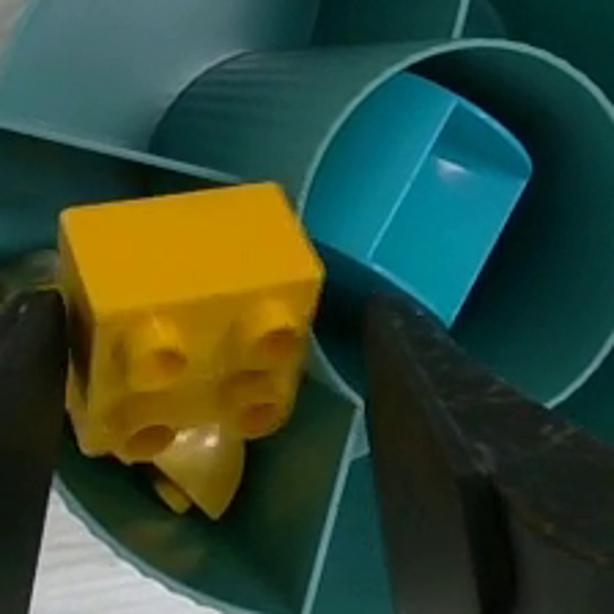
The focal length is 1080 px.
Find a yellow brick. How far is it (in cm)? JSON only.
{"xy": [190, 286], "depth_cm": 13.4}
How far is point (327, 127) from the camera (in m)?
0.154
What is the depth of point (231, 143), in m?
0.186
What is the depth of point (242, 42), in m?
0.256
